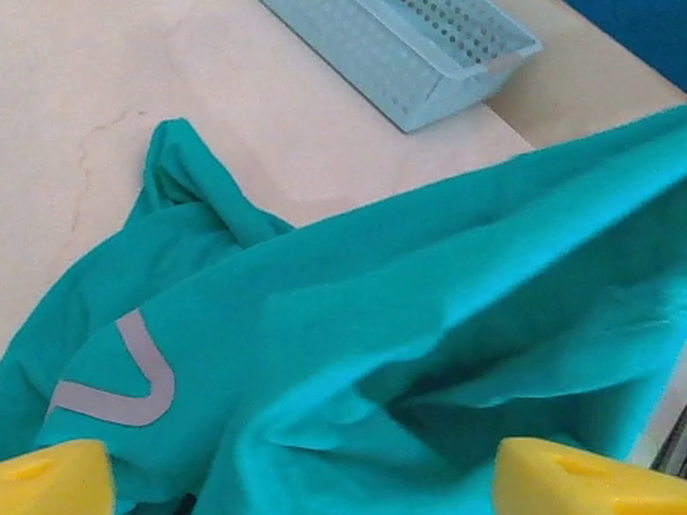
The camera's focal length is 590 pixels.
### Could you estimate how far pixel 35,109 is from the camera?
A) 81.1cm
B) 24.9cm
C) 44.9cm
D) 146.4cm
C

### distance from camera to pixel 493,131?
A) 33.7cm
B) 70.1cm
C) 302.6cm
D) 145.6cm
B

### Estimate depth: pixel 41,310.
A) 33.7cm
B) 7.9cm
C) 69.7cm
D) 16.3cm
A

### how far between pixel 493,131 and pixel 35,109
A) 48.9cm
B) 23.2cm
A

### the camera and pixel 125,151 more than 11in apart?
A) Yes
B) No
A

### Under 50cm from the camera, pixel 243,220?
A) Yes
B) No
A

